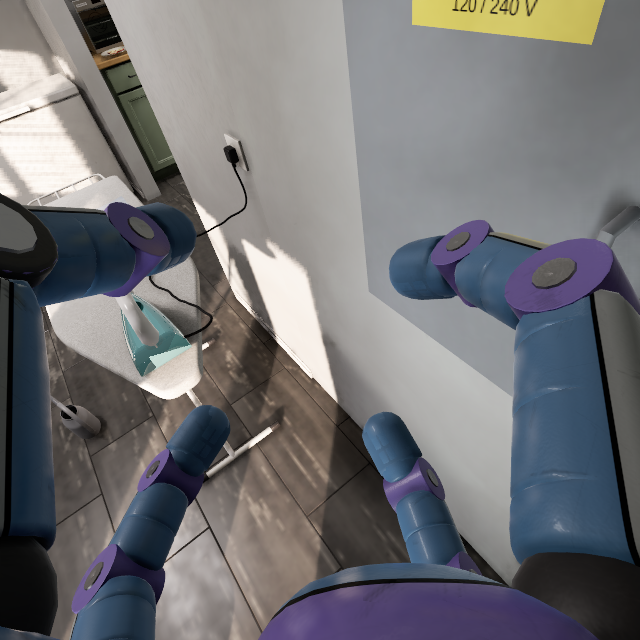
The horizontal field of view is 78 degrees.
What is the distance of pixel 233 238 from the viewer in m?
1.63

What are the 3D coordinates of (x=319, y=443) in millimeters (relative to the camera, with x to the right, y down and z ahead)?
(-2, 498, 1600)

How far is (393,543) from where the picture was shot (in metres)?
1.32

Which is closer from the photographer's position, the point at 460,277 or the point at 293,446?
the point at 460,277

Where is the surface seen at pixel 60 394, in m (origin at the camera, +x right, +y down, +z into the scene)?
(-1.300, 0.373, 1.987)

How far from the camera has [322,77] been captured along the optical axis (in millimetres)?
626

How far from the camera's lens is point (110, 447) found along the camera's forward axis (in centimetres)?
173.9

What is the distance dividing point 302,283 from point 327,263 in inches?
9.83

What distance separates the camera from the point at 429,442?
1.09 m

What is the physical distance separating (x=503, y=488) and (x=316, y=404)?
36.95 inches

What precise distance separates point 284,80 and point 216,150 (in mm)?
566

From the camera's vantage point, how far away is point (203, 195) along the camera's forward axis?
164.5cm

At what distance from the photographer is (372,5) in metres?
0.38

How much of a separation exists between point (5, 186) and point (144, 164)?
3.017 ft

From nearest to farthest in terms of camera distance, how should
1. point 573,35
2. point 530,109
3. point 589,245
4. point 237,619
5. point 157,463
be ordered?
point 589,245 → point 157,463 → point 573,35 → point 530,109 → point 237,619

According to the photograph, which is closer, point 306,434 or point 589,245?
point 589,245

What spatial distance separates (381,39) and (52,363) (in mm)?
2365

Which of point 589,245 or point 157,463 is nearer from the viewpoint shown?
point 589,245

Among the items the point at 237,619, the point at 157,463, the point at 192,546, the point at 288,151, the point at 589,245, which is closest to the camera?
the point at 589,245

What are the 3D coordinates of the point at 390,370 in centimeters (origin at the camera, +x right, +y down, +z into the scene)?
(18.5, 13.3, 104.3)

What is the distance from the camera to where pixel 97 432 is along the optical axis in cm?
179.1

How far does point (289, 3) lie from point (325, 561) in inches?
57.94

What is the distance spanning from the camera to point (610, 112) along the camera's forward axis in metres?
0.27
